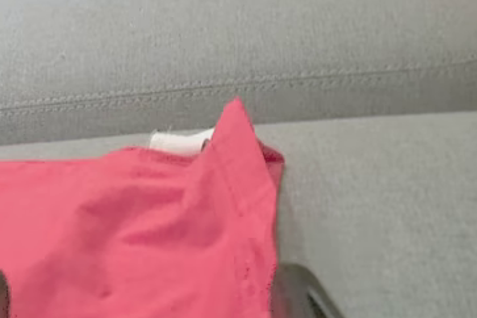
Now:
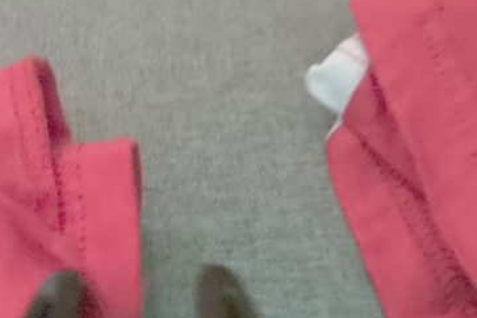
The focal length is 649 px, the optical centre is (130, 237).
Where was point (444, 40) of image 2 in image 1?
out of view
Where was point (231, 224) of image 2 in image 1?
out of view
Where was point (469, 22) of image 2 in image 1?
out of view
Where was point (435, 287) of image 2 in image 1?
out of view
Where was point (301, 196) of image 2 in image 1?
out of view
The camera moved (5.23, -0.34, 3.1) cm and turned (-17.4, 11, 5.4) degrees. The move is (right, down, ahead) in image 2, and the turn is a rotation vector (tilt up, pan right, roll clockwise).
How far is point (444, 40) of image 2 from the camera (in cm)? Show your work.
In image 1: out of view, so can't triangulate
Depth by eye ≈ 14.2 cm
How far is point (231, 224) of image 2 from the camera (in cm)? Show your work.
In image 1: out of view, so can't triangulate
Depth by eye ≈ 15.3 cm
